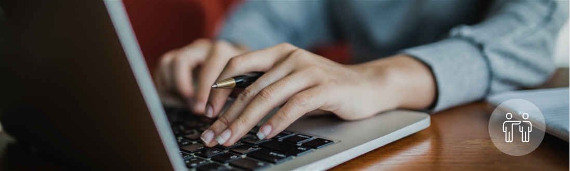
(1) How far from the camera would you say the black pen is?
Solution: About 37.2 centimetres.
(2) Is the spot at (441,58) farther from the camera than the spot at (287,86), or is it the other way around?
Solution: The spot at (441,58).
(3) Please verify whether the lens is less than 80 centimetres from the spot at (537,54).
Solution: Yes.
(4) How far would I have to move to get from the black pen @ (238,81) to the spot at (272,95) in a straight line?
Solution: About 3.9 centimetres.
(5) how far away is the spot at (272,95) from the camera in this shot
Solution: About 34.9 centimetres.
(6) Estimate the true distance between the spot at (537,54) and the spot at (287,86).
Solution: About 35.4 centimetres.
